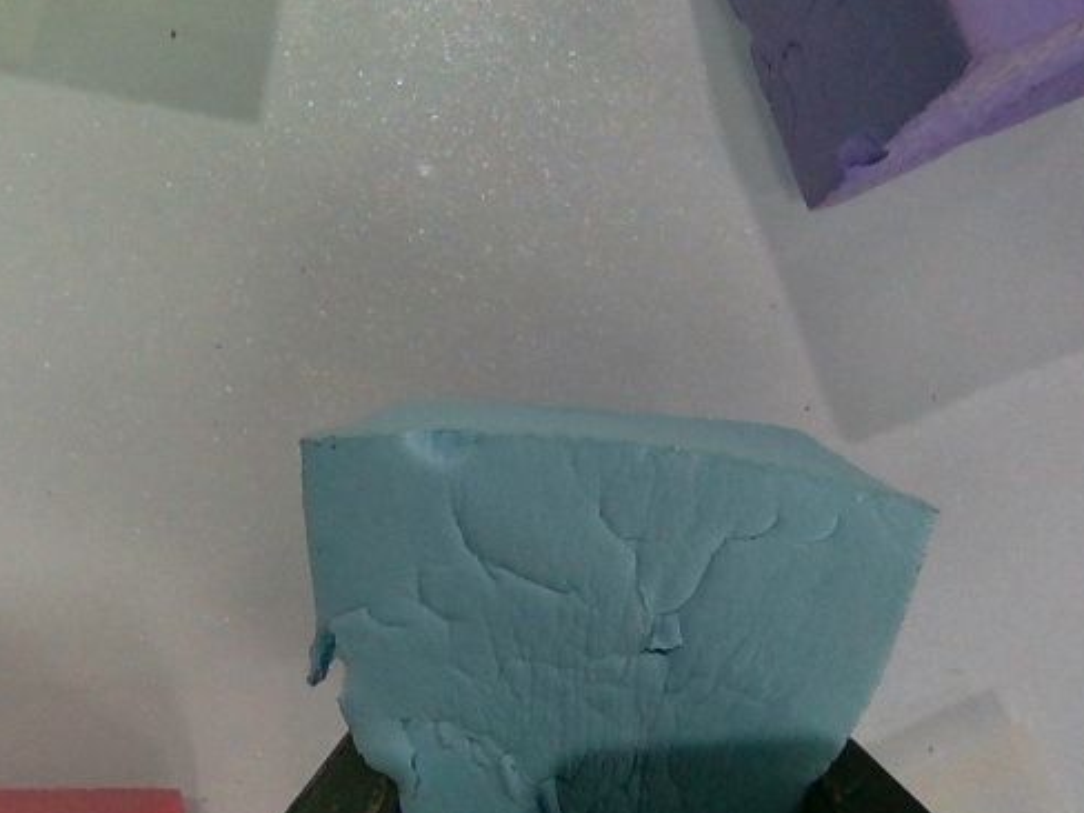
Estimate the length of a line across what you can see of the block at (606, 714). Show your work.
Actual span ≈ 4.5 cm
Edges: (343, 714), (860, 714)
Span in pixels = 860 - 343 = 517 px
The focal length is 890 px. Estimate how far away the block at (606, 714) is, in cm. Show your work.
Depth = focal length * actual span / span in pixels = 890 * 4.5 / 517 = 7.7 cm
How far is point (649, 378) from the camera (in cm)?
14.1
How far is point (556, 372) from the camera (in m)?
0.141
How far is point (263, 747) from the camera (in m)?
0.145
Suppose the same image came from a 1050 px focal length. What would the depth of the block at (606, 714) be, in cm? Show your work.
Depth = focal length * actual span / span in pixels = 1050 * 4.5 / 517 = 9.1 cm
